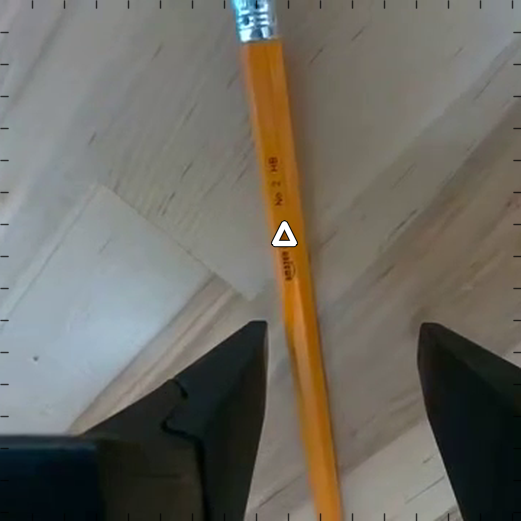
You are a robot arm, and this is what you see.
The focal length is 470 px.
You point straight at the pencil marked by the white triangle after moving 1.5 centimeters to the left and 2.8 centimeters up.
